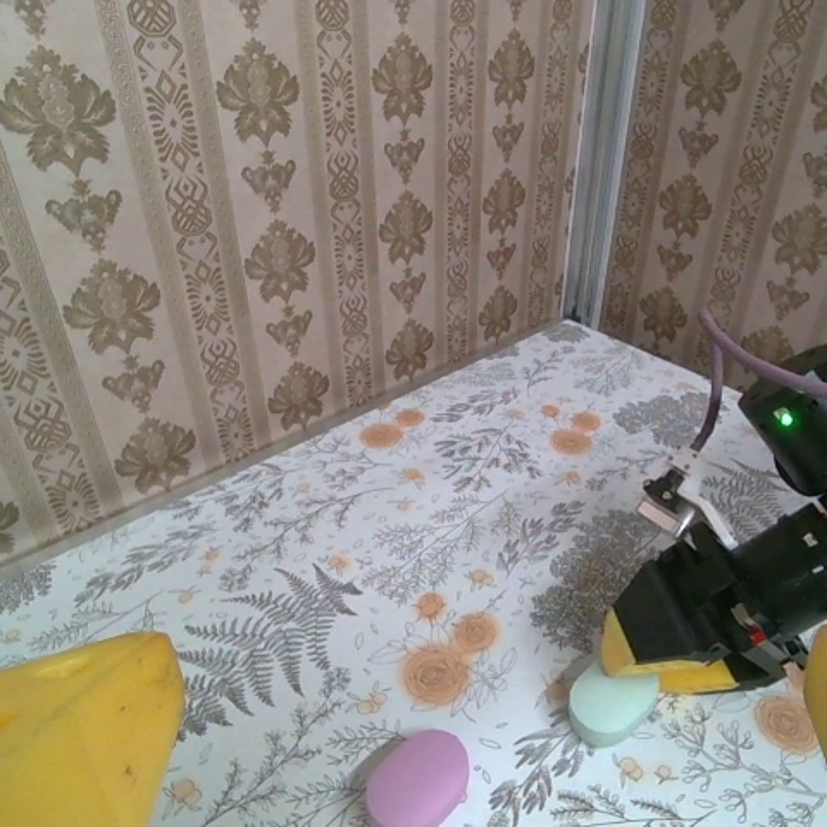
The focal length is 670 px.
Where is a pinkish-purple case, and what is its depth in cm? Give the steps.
Position in the image: (417, 784)
Opposite edges: (369, 778), (467, 778)
Size in the image = 467 - 369 = 98 px
Actual size ≈ 5.1 cm
Distance from the camera = focal length × actual size / size in the image = 670 × 5.1 / 98 = 34.9 cm
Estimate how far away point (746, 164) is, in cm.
70.2
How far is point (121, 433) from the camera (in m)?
0.542
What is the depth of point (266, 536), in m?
0.527
